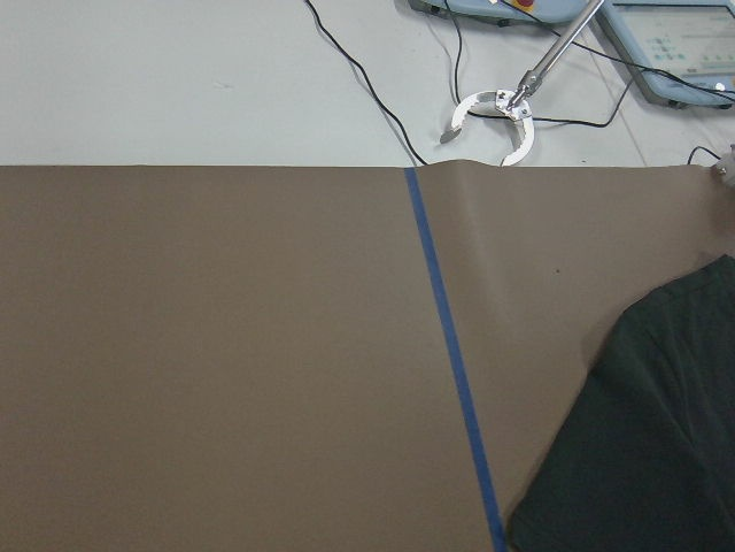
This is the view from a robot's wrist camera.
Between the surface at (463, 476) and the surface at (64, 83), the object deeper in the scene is the surface at (64, 83).
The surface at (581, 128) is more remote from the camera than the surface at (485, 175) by 22.9 centimeters.
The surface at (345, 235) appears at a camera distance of 44.8 centimeters.
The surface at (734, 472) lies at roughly 43.0 centimeters from the camera.
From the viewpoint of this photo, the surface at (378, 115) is 66.3 centimeters away.
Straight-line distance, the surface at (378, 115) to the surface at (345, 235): 27.4 centimeters.
